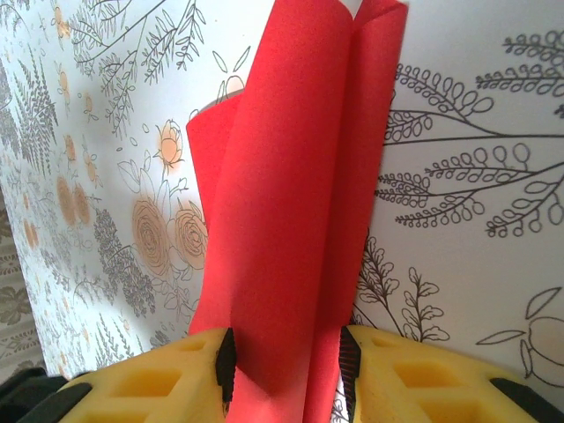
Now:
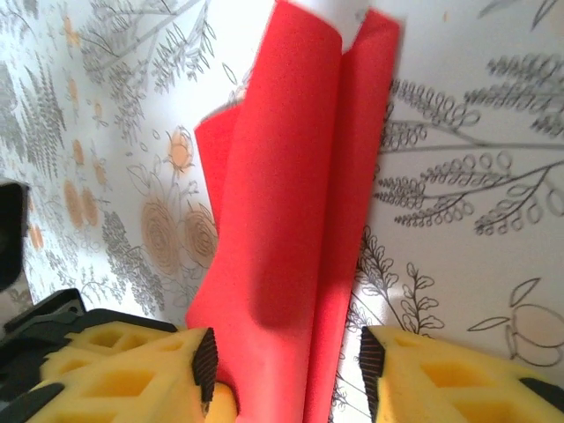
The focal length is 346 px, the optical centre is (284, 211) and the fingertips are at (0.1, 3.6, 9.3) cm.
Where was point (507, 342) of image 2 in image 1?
[521, 358]
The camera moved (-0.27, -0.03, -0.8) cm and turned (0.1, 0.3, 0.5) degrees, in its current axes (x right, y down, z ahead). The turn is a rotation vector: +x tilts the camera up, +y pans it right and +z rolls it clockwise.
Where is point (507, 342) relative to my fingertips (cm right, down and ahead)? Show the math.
Match in image 1: (521, 358)
Lens distortion: small
Corrected for the turn = (521, 358) rotated by (-0.1, -0.3, -0.5) degrees = (520, 356)
Parallax in y = 356 - 342 = 14 px
Pixels from centre = 356 - 211 = 145 px
Depth = (focal length · move down - pixels from centre · move ahead) / parallax = (346 · (-0.03) - 145 · (-0.8)) / 14 = (-10.38 - (-116)) / 14 = 105.62 / 14 = 7.5 cm
Right of the camera = (x - centre x) · depth / focal length = (507 - 284) · 7.5 / 346 = 4.8 cm
Down from the camera = (y - centre y) · depth / focal length = (342 - 211) · 7.5 / 346 = 2.8 cm
Offset = (right, down, depth) - fingertips = (4.8, 2.8, 7.5) - (0.1, 3.6, 9.3) = (4.7, -0.8, -1.8) cm
Is that point where the fingertips would close? maybe
